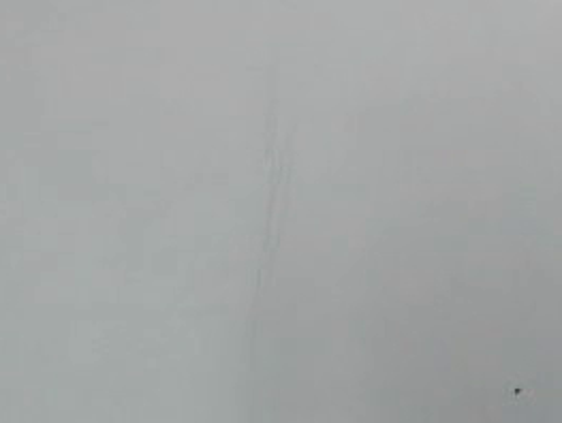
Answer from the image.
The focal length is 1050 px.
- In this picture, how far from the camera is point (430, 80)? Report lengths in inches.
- 18.9 inches.
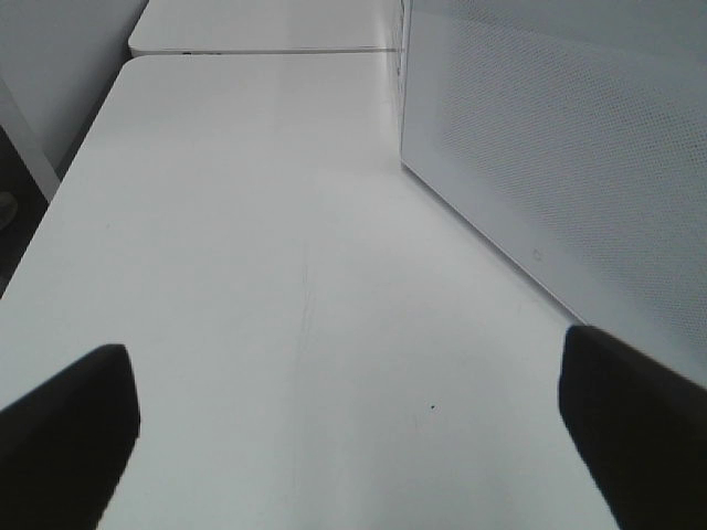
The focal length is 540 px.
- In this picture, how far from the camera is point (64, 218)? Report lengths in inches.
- 20.6 inches.
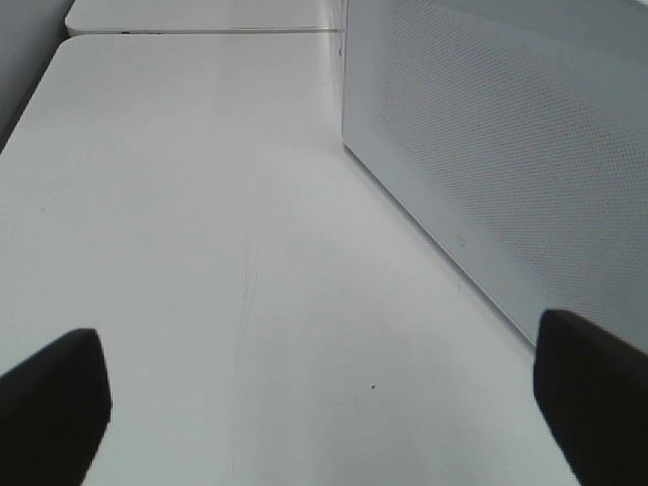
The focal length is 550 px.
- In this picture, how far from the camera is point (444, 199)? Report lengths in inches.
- 16.7 inches.
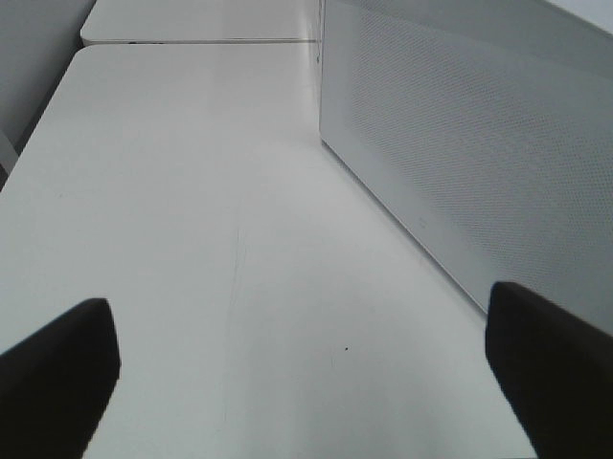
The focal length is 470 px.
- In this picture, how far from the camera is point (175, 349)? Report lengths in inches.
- 15.1 inches.
